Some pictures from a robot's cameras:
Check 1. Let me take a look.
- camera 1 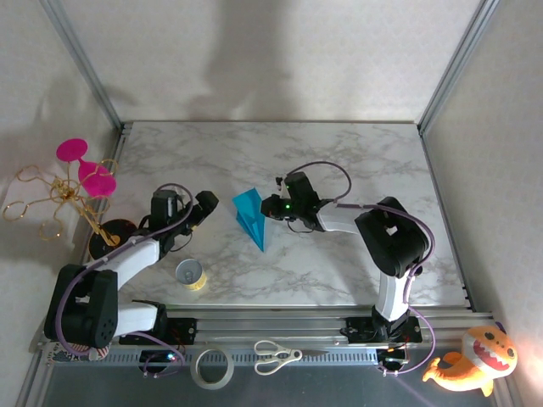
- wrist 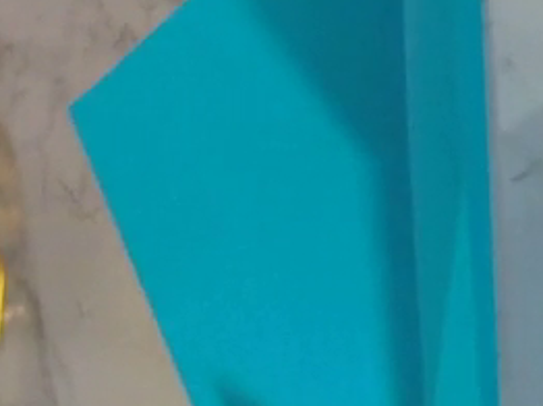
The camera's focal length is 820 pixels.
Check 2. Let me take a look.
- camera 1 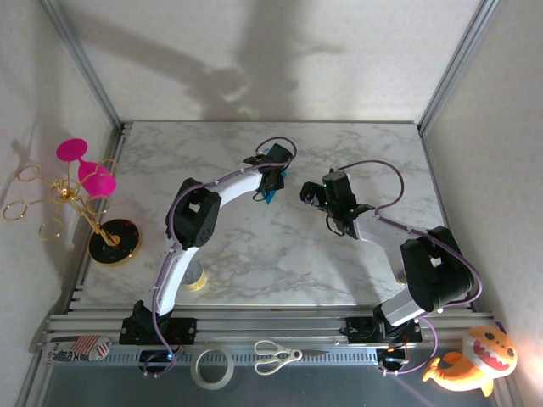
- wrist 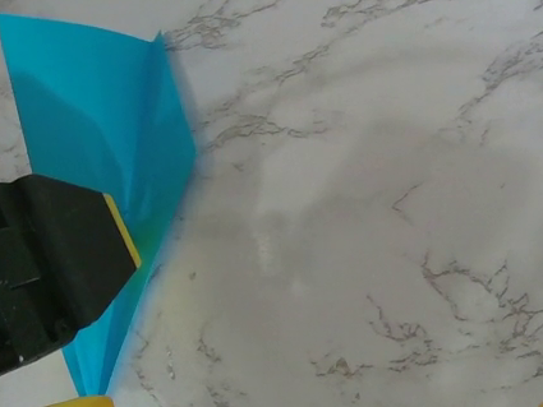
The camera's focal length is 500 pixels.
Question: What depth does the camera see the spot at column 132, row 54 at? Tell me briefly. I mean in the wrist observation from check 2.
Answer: Approximately 11.5 inches.

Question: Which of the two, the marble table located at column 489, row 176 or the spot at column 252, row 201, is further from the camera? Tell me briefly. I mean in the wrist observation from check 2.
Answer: The spot at column 252, row 201, by depth.

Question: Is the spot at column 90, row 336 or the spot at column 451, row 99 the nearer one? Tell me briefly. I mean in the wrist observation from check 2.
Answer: The closer one is the spot at column 451, row 99.

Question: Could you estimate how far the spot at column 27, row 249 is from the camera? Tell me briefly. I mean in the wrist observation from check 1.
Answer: Roughly 14.9 inches.

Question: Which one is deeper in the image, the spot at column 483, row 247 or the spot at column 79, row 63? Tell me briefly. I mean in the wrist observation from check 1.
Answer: I'd go with the spot at column 79, row 63.

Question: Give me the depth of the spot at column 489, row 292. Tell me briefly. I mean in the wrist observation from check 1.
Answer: Close to 6.1 inches.

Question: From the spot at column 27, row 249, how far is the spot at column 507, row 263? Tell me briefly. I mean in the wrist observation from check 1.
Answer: Somewhere around 10.6 inches.

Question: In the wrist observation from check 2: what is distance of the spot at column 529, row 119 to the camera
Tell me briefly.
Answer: The depth is 7.1 inches.

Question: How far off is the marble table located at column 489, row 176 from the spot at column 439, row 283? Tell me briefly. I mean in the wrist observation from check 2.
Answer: The distance is about 1.7 inches.

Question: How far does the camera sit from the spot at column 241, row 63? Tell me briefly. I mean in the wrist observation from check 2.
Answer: Around 10.5 inches.

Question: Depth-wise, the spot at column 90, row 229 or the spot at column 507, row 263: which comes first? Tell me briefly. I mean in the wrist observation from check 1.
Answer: That's the spot at column 507, row 263.

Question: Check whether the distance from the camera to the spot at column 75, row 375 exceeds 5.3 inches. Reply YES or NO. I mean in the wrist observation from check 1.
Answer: YES

